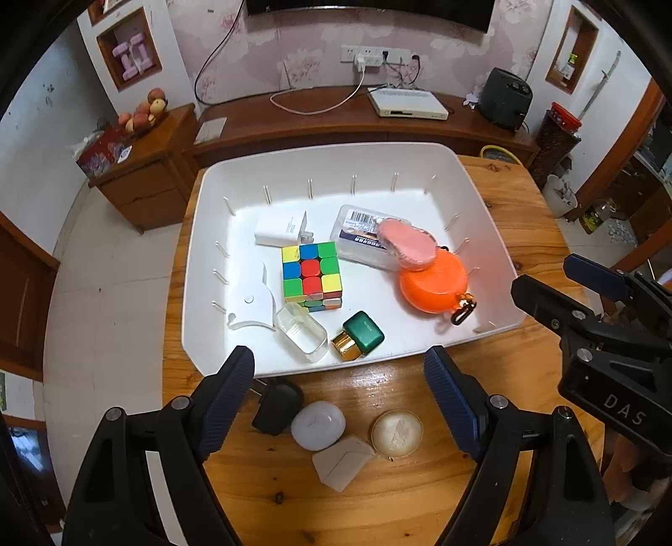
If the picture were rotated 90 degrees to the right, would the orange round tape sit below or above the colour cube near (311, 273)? below
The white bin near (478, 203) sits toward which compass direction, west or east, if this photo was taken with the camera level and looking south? west
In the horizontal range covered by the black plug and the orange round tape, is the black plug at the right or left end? left
